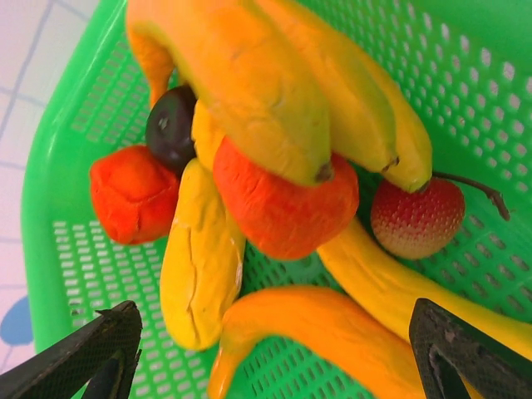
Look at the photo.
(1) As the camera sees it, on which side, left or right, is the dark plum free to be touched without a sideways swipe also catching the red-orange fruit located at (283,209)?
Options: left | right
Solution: left
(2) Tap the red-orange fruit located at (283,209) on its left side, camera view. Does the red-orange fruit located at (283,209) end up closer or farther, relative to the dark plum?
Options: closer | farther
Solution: farther
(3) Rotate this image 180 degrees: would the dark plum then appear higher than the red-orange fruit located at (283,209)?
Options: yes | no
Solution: no
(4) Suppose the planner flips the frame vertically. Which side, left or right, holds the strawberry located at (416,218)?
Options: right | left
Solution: right
